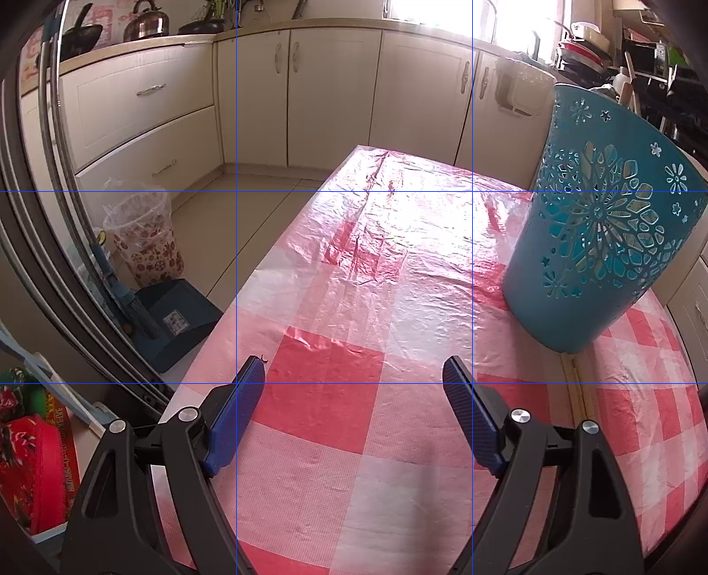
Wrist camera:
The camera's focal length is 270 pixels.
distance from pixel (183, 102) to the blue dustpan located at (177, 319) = 88.3 centimeters.
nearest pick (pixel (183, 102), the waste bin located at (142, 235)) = The waste bin located at (142, 235).
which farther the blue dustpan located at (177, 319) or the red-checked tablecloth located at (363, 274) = The blue dustpan.
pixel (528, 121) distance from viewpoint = 76.2 centimeters.
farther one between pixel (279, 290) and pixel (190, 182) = Pixel (190, 182).
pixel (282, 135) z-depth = 105.8 centimeters.
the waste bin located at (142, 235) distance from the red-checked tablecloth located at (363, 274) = 66.7 centimeters.
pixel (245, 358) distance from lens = 12.6 centimeters.
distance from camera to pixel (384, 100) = 87.6 centimeters.
